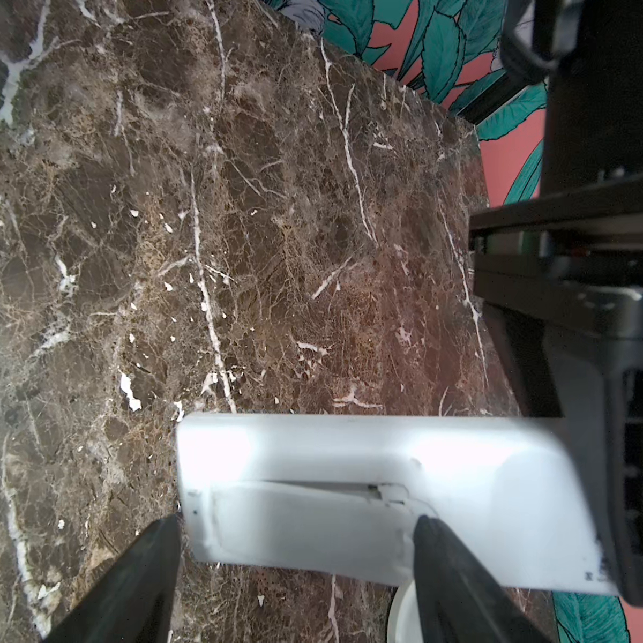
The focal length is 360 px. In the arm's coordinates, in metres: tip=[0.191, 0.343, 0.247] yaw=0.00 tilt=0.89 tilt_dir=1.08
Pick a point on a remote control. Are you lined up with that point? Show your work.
Remote control: at (338, 462)
Spot straight below the gripper: (256, 526)
Gap right in the image ≈ 0.016 m
Gap up in the image ≈ 0.017 m
Image right, in the arm's axes = (cos(yaw), sin(yaw)) = (cos(0.00), sin(0.00)) = (1.000, 0.000)
Image up, in the arm's axes = (-sin(yaw), cos(yaw)) = (0.000, 1.000)
Move = gap right × image right + gap up × image up = 0.016 × (1.000, 0.000) + 0.017 × (0.000, 1.000) = (0.016, 0.017) m
Target = tip + move = (0.191, 0.343) + (0.016, 0.017) = (0.207, 0.360) m
Distance to move = √(0.016² + 0.017²) = 0.023 m
Lined up (within 0.02 m)? 0.023 ≥ 0.02, so no
